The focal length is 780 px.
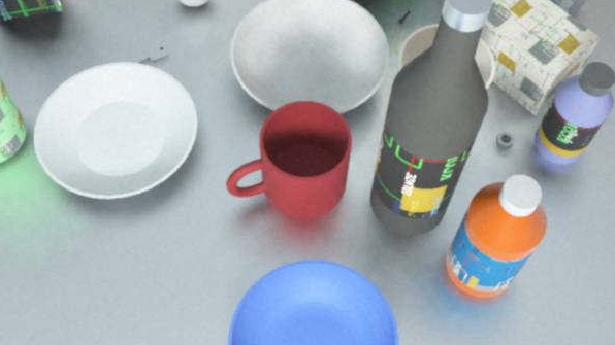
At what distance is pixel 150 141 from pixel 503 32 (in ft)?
1.219

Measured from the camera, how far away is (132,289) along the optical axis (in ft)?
2.341

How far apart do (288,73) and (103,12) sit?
0.220 m

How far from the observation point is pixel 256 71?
2.675ft

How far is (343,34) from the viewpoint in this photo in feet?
2.760

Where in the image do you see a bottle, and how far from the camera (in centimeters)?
[432,118], 57.0 centimeters

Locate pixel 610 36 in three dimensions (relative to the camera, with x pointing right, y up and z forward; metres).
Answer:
(0.343, 0.154, 0.862)

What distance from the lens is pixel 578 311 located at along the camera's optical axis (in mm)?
710

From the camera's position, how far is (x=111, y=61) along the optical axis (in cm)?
83.2

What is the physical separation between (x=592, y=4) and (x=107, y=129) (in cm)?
56.1

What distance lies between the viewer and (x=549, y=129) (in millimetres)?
753

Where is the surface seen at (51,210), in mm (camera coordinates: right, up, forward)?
(-243, -36, 749)

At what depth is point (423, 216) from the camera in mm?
705

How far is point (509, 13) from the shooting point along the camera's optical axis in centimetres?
78.4
